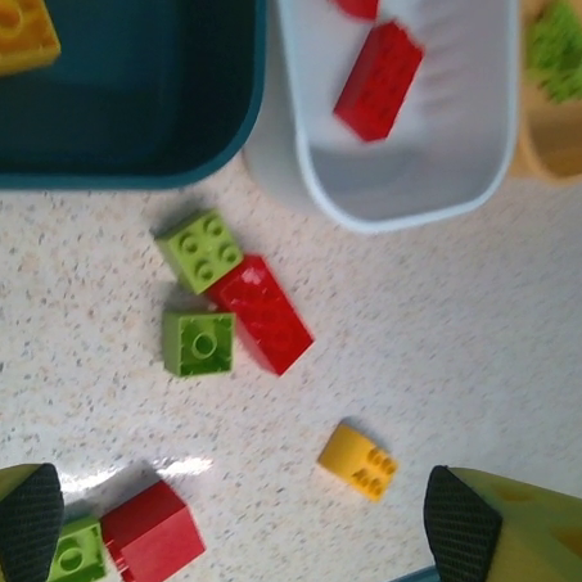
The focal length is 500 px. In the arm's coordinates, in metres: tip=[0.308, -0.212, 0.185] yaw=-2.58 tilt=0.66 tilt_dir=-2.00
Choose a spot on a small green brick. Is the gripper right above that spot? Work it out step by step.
Small green brick: at (198, 339)
Where the gripper would land: (49, 340)
Offset right in the image ≈ 0.069 m
Offset up in the image ≈ -0.002 m
Image right, in the arm's axes = (cos(yaw), sin(yaw)) = (cos(-2.58), sin(-2.58)) = (-0.846, -0.533)
Image up, in the arm's axes = (-sin(yaw), cos(yaw)) = (0.533, -0.846)
Move = offset right × image right + offset up × image up = 0.069 × (-0.846, -0.533) + (-0.002) × (0.533, -0.846) = (-0.059, -0.035) m
New position = tip + move = (0.308, -0.212) + (-0.059, -0.035) = (0.249, -0.247) m
Distance to move = √((-0.059)² + (-0.035)²) = 0.069 m
Lined up (within 0.02 m)? 0.069 ≥ 0.02, so no
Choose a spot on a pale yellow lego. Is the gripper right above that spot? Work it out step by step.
Pale yellow lego: at (9, 35)
Where the gripper would land: (49, 340)
Offset right in the image ≈ -0.015 m
Offset up in the image ≈ 0.126 m
Image right, in the arm's axes = (cos(yaw), sin(yaw)) = (cos(-2.58), sin(-2.58)) = (-0.846, -0.533)
Image up, in the arm's axes = (-sin(yaw), cos(yaw)) = (0.533, -0.846)
Move = offset right × image right + offset up × image up = -0.015 × (-0.846, -0.533) + 0.126 × (0.533, -0.846) = (0.080, -0.099) m
New position = tip + move = (0.308, -0.212) + (0.080, -0.099) = (0.388, -0.311) m
Distance to move = √(0.080² + (-0.099)²) = 0.127 m
Lined up (within 0.02 m)? 0.127 ≥ 0.02, so no
